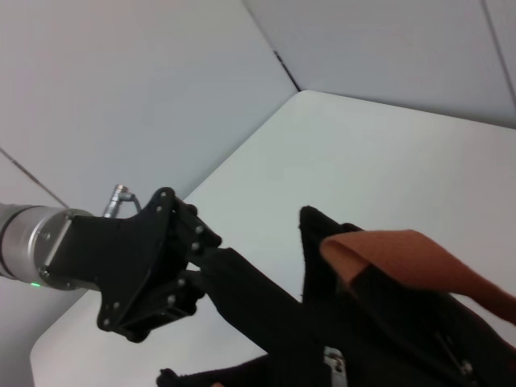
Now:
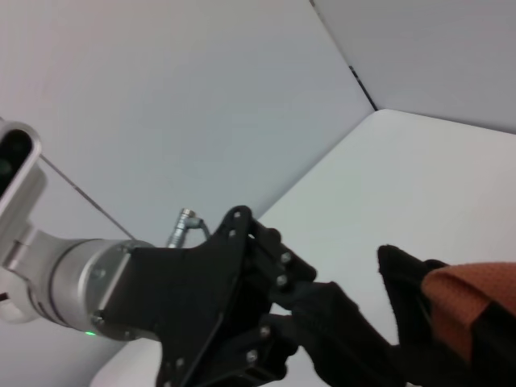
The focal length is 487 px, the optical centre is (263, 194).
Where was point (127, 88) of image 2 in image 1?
[63, 66]
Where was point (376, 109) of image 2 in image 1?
[299, 90]
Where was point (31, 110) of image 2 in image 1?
out of view
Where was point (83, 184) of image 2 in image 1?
[21, 158]
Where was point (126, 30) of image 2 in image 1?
[61, 11]
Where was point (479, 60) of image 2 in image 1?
[377, 46]
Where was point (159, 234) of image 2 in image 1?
[97, 206]
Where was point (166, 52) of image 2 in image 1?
[100, 32]
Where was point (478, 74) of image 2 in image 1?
[378, 59]
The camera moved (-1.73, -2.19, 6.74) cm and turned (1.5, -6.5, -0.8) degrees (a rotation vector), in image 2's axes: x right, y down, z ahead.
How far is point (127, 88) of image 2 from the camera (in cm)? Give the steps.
Same point in image 1: (63, 66)
Lens distortion: small
Without the rotation = (63, 66) rotated by (-1.5, 6.5, 0.8) degrees = (128, 82)
Parallax in y = 82 - 88 = -6 px, too small to triangulate
Estimated depth: about 61.5 cm
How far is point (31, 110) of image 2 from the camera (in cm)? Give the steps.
Same point in image 1: out of view, so can't triangulate
Estimated depth: about 58.0 cm
